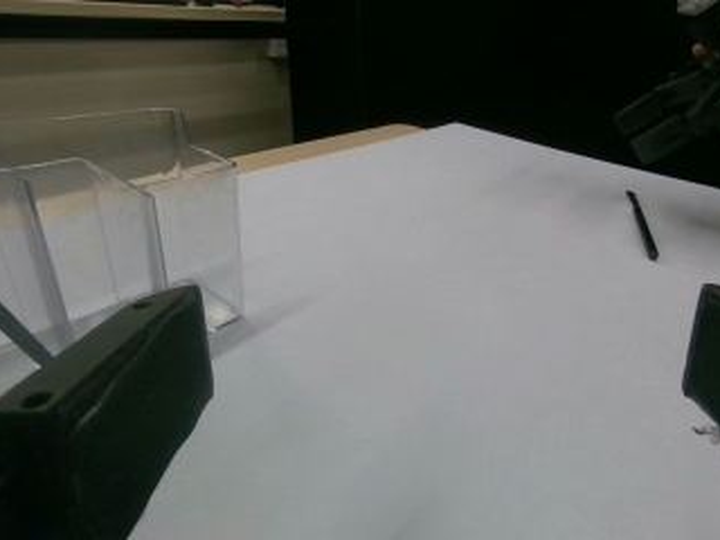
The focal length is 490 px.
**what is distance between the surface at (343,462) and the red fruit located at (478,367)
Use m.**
I can't spot any red fruit.

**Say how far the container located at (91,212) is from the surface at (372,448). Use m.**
0.142 m

